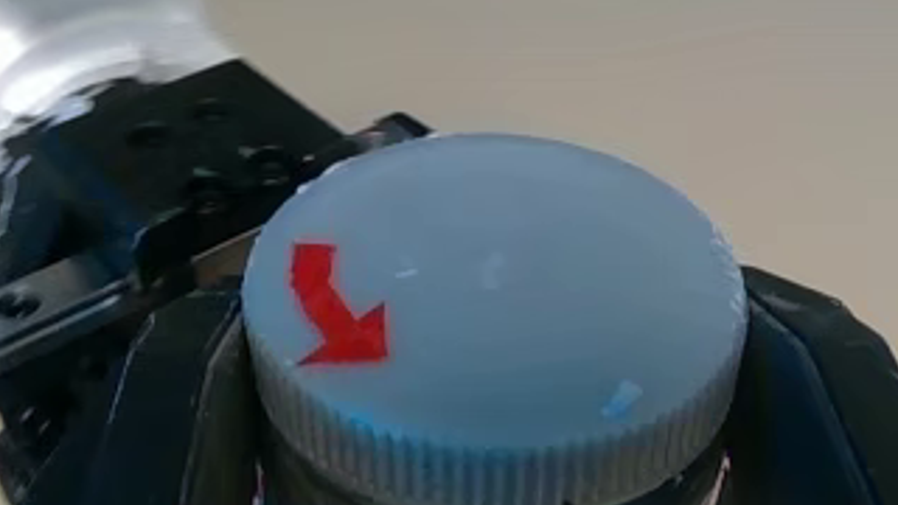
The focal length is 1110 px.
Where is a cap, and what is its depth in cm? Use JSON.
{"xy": [495, 326], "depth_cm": 10.6}
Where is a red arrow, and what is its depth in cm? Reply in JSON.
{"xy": [352, 340], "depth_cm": 10.6}
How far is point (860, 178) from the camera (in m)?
0.49
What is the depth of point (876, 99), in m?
0.54
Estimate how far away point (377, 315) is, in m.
0.11
